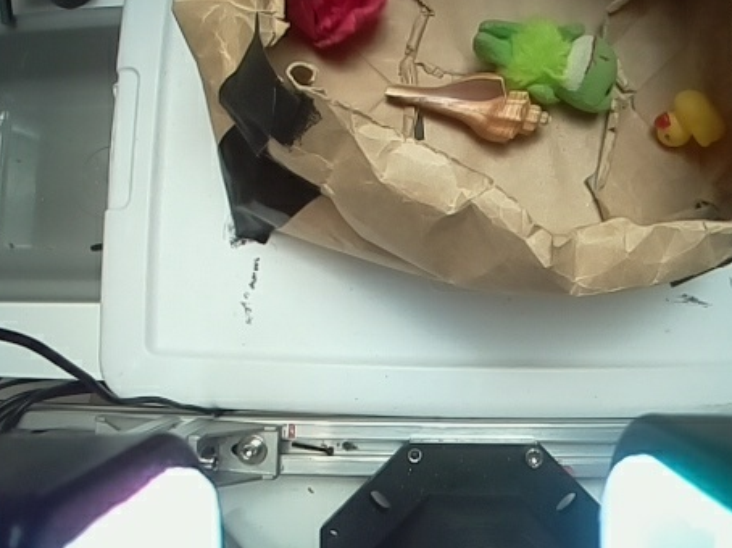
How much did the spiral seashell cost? Can't tell from the photo.
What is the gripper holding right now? The gripper does not appear to be holding or touching anything.
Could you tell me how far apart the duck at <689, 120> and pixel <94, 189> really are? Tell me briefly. About 339 mm.
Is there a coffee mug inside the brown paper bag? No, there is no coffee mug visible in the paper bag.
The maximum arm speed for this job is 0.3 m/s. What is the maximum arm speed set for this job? The maximum arm speed is 0.3 m/s.
